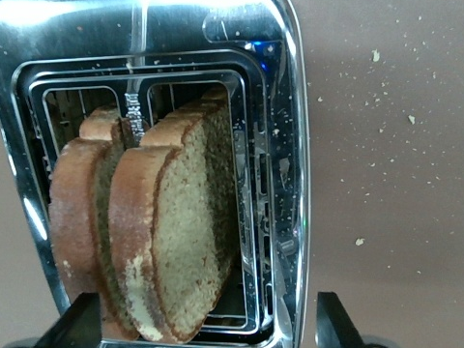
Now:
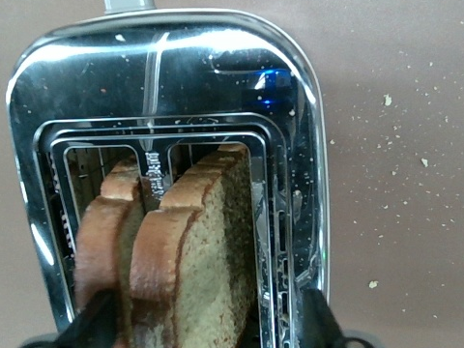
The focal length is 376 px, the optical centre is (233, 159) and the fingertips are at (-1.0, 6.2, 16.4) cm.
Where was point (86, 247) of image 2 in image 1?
[61, 183]
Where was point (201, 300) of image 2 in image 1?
[182, 239]
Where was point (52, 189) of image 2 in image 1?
[33, 135]
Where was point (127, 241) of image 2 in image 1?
[104, 180]
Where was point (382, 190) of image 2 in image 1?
[369, 148]
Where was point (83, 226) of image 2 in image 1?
[59, 163]
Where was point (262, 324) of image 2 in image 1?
[244, 266]
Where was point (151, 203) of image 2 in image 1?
[132, 145]
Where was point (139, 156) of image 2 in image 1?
[119, 97]
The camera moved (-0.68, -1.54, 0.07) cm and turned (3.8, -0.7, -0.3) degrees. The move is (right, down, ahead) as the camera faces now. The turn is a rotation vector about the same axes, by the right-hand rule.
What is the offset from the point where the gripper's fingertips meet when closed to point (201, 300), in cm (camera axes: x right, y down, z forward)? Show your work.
In image 1: (182, 239)
Lens distortion: small
Corrected for the turn = (182, 239) rotated by (-3.8, 0.7, 0.3) degrees = (185, 265)
Parallax in y = 265 - 300 = -35 px
Pixels from centre = 265 - 159 = 106 px
Depth = (focal length * move down - pixels from centre * move ahead) / parallax = (376 * (-1.54) - 106 * 0.07) / (-35) = (-579.04 - 7.42) / (-35) = -586.46 / (-35) = 16.8 cm
Right of the camera = (x - centre x) * depth / focal length = (201 - 233) * 16.8 / 376 = -1.4 cm
Down from the camera = (y - centre y) * depth / focal length = (300 - 159) * 16.8 / 376 = 6.3 cm
From the fingertips = (right, down, depth) - fingertips = (-1.4, 6.3, 16.8) - (-1.0, 6.2, 16.4) = (-0.4, 0.1, 0.4) cm
Between the fingers? yes
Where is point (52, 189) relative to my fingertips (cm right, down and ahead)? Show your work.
In image 1: (33, 135)
Lens distortion: small
Corrected for the turn = (33, 135) rotated by (-3.8, 0.7, 0.3) degrees = (39, 159)
Parallax in y = 159 - 189 = -30 px
Pixels from centre = 159 - 159 = 0 px
Depth = (focal length * move down - pixels from centre * move ahead) / parallax = (376 * (-1.54) - 0 * 0.07) / (-30) = (-579.04 - 0) / (-30) = -579.04 / (-30) = 19.3 cm
Right of the camera = (x - centre x) * depth / focal length = (52 - 233) * 19.3 / 376 = -9.3 cm
Down from the camera = (y - centre y) * depth / focal length = (189 - 159) * 19.3 / 376 = 1.5 cm
From the fingertips = (right, down, depth) - fingertips = (-9.3, 1.5, 19.3) - (-1.0, 6.2, 16.4) = (-8.3, -4.7, 2.9) cm
Between the fingers? no
